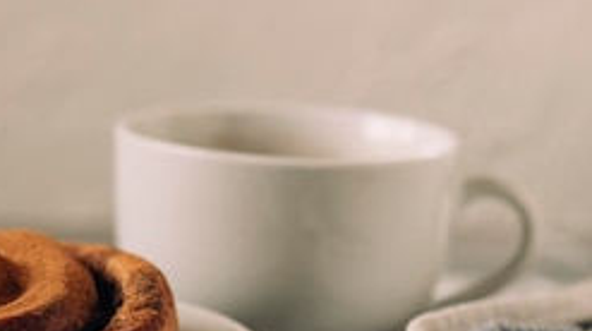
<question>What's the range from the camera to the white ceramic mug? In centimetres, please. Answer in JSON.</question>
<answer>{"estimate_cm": 75.6}</answer>
